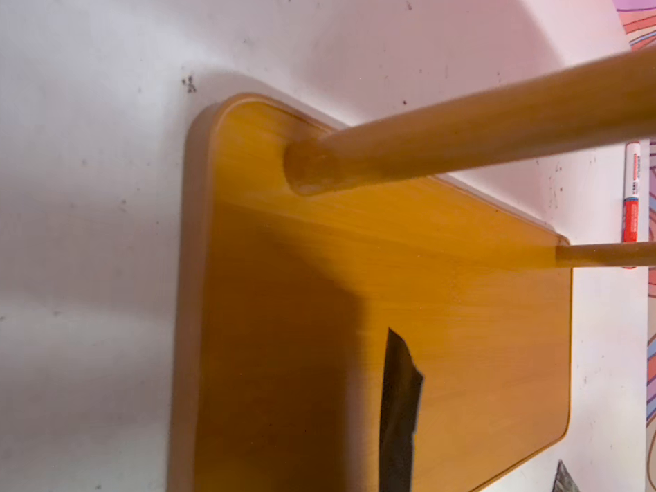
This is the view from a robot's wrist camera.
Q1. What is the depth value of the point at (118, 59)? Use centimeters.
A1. The depth is 12.0 centimeters.

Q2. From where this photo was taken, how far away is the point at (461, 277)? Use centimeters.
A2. It's roughly 20.9 centimeters from the lens.

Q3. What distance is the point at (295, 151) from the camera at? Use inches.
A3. That's 5.4 inches.

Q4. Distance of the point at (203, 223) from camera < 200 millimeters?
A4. Yes.

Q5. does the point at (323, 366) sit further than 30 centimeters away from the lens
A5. No.

